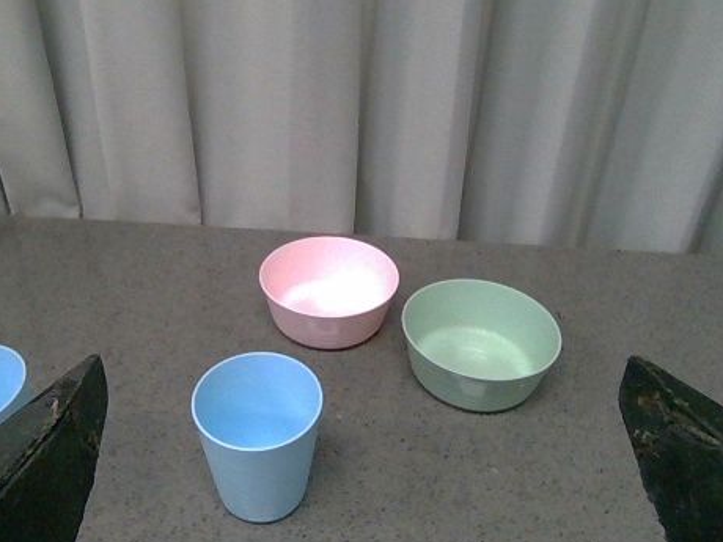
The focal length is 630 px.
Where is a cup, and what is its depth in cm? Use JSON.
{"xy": [258, 401], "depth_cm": 41.0}
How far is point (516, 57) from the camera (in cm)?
61.3
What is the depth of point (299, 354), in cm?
52.2
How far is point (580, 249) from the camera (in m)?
0.669
